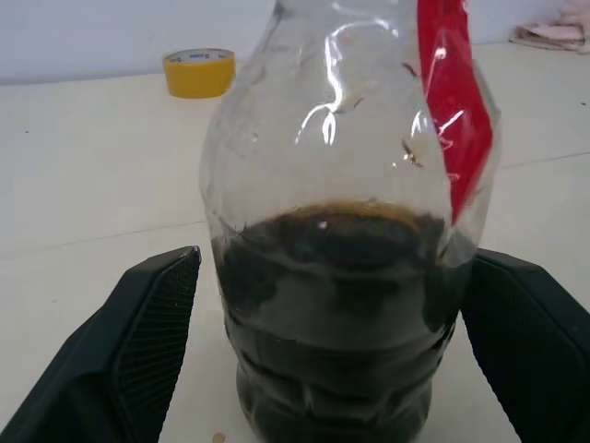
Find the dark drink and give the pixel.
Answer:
(342, 304)

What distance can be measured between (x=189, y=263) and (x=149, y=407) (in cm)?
3.5

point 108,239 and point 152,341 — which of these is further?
point 108,239

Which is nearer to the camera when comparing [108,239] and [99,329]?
[99,329]

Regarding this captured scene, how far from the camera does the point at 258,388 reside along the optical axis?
0.295 feet

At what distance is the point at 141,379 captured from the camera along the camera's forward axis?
6.4cm

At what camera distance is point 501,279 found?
0.249 ft

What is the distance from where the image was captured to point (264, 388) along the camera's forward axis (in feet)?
0.28

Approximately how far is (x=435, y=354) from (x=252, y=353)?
39 millimetres

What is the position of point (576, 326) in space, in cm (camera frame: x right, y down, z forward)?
(4.8, 1.8, 6.1)

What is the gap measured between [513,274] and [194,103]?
0.40 meters

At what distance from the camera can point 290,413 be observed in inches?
3.22

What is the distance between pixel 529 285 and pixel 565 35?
0.74m

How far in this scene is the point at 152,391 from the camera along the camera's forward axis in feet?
0.22

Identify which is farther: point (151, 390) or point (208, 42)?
point (208, 42)

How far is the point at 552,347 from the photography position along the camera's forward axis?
62 mm

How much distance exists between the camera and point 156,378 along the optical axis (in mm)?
69

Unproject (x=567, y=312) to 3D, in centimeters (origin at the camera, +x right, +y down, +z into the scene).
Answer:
(4.9, 1.6, 6.4)
